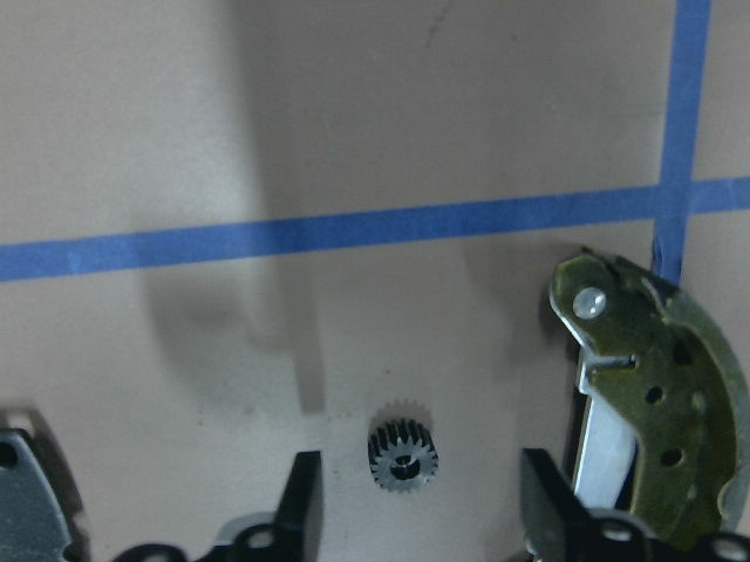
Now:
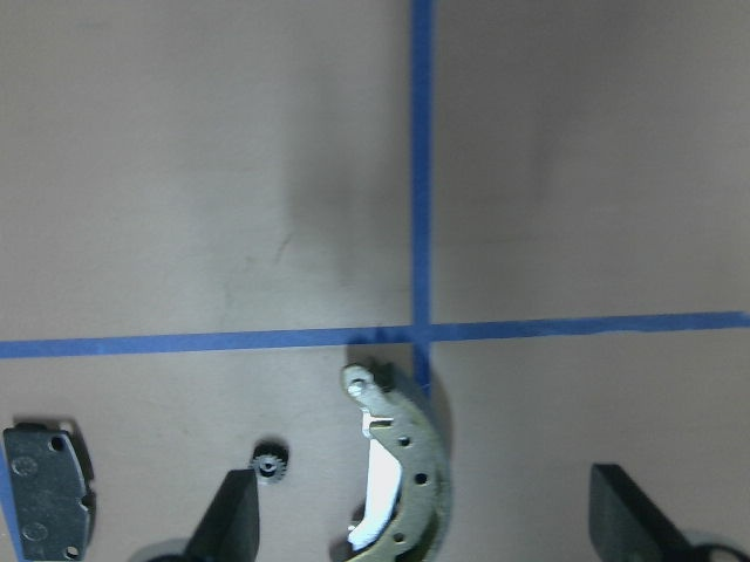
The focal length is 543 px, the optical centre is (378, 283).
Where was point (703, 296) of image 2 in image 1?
out of view
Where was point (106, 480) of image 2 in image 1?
[104, 511]
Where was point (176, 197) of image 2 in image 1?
out of view
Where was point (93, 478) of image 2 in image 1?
[80, 509]
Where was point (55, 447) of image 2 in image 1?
[3, 462]
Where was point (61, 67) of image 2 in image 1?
out of view
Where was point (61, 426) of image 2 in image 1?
[11, 421]
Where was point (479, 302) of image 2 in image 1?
out of view
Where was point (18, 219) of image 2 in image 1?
out of view
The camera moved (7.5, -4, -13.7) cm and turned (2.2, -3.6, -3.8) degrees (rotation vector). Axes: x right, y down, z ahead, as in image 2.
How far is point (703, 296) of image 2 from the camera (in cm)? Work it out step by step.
Same point in image 1: out of view, so can't triangulate
Depth: about 29.0 cm
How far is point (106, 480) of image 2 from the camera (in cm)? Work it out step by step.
Same point in image 1: (104, 511)
Lens distortion: small
With the camera's turn undone = (104, 511) rotated by (-2.2, 3.6, 3.8) degrees = (127, 511)
Shift in y = 511 - 480 = 31 px
Pixels from centre = 511 - 283 = 228 px
Depth = (focal length * move down - pixels from centre * move ahead) / shift = (543 * (-4) - 228 * (-13.7)) / 31 = (-2172 - (-3123.6)) / 31 = 951.6 / 31 = 30.7 cm
